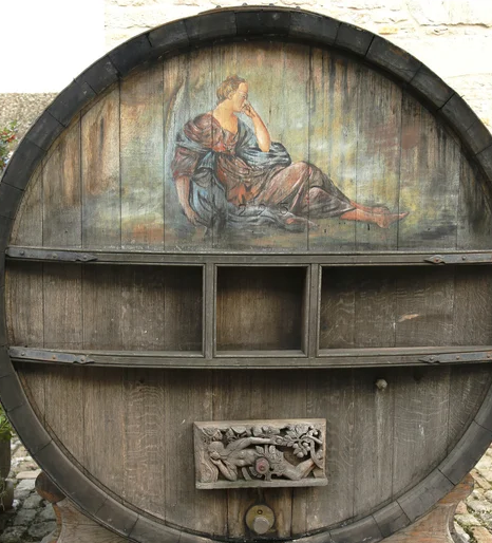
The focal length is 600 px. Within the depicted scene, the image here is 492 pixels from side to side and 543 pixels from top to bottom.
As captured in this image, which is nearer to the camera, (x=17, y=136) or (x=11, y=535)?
(x=11, y=535)

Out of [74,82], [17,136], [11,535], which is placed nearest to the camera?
[74,82]

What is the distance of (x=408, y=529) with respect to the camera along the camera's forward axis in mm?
2723

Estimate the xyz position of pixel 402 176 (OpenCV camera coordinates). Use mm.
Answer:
(640, -386, 2439)

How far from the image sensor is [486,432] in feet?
8.15

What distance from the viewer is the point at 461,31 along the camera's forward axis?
4.91m

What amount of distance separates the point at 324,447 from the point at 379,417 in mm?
285

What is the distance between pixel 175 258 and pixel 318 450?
98cm

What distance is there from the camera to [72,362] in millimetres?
2370

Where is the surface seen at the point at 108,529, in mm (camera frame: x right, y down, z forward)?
(-580, 1086, 2501)

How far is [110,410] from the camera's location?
98.5 inches

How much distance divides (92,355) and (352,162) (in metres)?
1.29

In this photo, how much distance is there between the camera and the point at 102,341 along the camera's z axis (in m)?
2.48

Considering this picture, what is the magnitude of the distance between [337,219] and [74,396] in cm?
132

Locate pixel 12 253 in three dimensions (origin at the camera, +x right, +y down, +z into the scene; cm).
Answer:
(-92, -7, 236)

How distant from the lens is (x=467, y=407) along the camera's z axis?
8.38 feet

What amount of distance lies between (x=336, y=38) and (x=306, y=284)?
3.16ft

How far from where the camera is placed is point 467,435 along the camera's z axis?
2.51 m

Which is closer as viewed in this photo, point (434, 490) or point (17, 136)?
point (434, 490)

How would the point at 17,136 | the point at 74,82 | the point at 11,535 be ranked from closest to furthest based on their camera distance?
the point at 74,82
the point at 11,535
the point at 17,136

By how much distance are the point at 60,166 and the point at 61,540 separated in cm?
167

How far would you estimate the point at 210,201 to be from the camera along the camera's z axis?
2.40 meters
